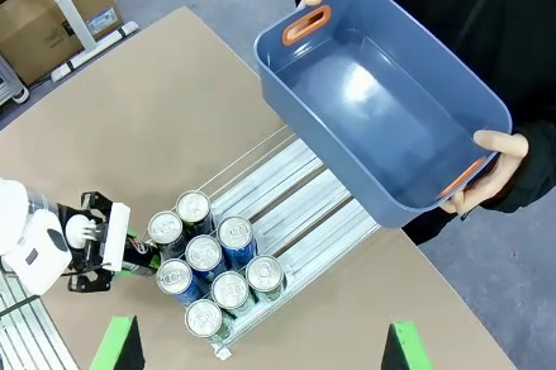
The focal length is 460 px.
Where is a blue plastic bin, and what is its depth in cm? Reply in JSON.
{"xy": [389, 109], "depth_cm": 58.4}
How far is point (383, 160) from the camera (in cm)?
56.4
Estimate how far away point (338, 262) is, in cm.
76.0
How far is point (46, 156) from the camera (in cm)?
88.2
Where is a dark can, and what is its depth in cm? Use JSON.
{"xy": [234, 233], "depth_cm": 64.5}
